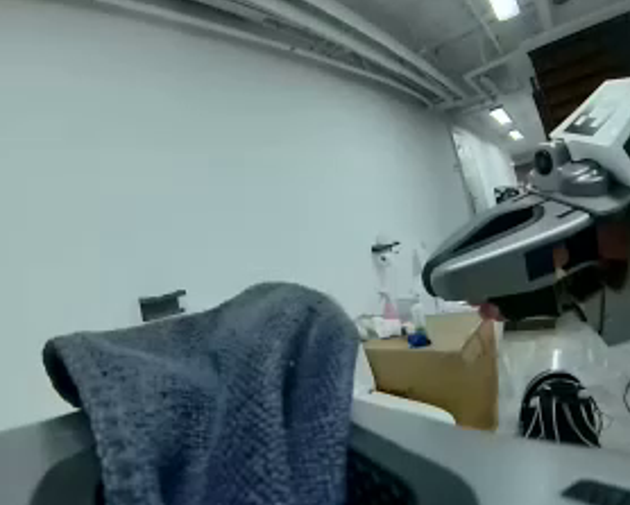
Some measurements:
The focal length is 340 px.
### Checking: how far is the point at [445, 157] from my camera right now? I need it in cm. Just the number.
428.7

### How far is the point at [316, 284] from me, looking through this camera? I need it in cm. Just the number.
197.8

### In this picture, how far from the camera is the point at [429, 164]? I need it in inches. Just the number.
148.6

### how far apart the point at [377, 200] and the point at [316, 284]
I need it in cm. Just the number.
103.6

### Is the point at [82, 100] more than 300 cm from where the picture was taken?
no

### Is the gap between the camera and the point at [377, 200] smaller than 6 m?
yes

